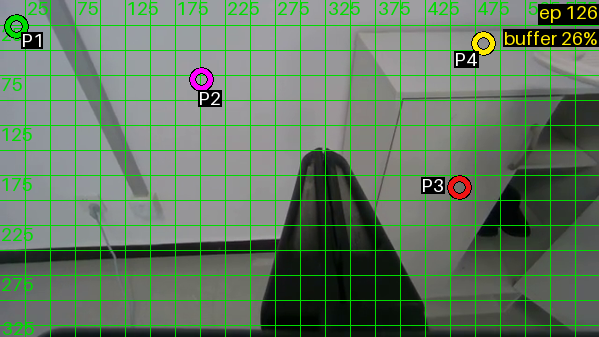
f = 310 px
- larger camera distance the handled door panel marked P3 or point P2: point P2
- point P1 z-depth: 51 cm
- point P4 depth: 51 cm
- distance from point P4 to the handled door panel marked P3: 25 cm
